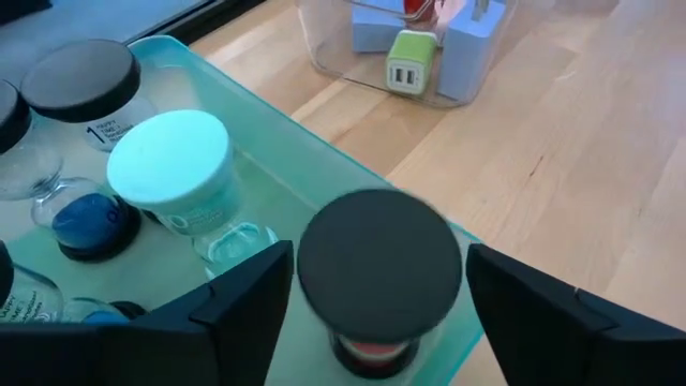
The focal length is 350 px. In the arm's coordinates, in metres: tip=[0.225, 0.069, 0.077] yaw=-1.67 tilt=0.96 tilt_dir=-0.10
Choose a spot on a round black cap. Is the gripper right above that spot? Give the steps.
Round black cap: pixel (379, 258)
Going straight down, the gripper lands at: (378, 256)
Offset right in the image ≈ -0.001 m
Offset up in the image ≈ -0.008 m
Image right, in the arm's axes = (cos(yaw), sin(yaw)) = (cos(-1.67), sin(-1.67)) = (-0.099, -0.995)
Image up, in the arm's axes = (-sin(yaw), cos(yaw)) = (0.995, -0.099)
Move = offset right * image right + offset up * image up = -0.001 * (-0.099, -0.995) + (-0.008) * (0.995, -0.099) = (-0.008, 0.002) m
Target = tip + move = (0.225, 0.069) + (-0.008, 0.002) = (0.217, 0.071) m
Distance to move = sqrt((-0.008)^2 + 0.002^2) = 0.008 m
Lined up (within 0.02 m)? 0.008 < 0.02, so yes
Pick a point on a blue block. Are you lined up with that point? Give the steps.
Blue block: pixel (470, 42)
Going straight down, the gripper lands at: (378, 256)
Offset right in the image ≈ 0.072 m
Offset up in the image ≈ 0.169 m
Image right, in the arm's axes = (cos(yaw), sin(yaw)) = (cos(-1.67), sin(-1.67)) = (-0.099, -0.995)
Image up, in the arm's axes = (-sin(yaw), cos(yaw)) = (0.995, -0.099)
Move = offset right * image right + offset up * image up = 0.072 * (-0.099, -0.995) + 0.169 * (0.995, -0.099) = (0.161, -0.088) m
Target = tip + move = (0.225, 0.069) + (0.161, -0.088) = (0.386, -0.019) m
Distance to move = sqrt(0.161^2 + (-0.088)^2) = 0.183 m
Lined up (within 0.02 m)? 0.183 >= 0.02, so no
